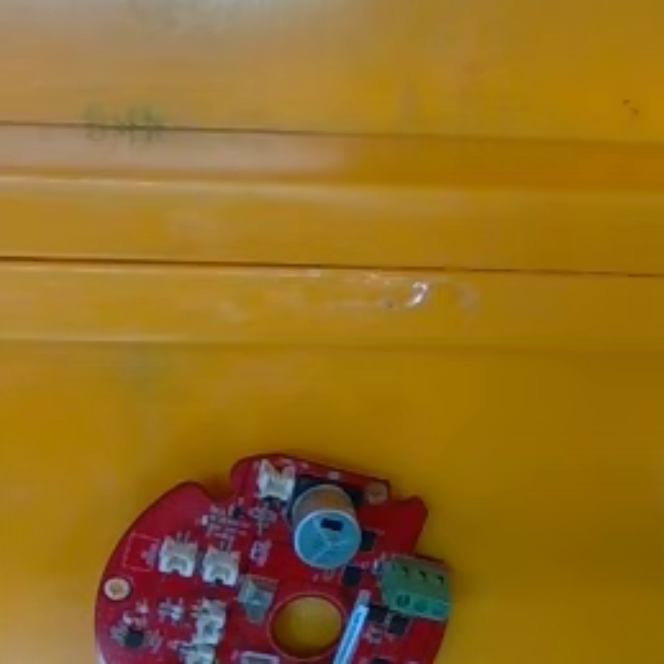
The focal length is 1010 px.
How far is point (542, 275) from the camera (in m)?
0.19
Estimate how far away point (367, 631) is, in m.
0.27
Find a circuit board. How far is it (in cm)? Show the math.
Position in the image: (196, 603)
Opposite edges: (100, 663), (427, 558)
Apparent size = √((427 - 100)² + (663 - 558)²) = 343 px
Real size ≈ 8.9 cm
Distance from the camera = focal length · real size / apparent size = 1010 · 8.9 / 343 = 26.2 cm
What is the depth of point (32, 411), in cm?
25.3
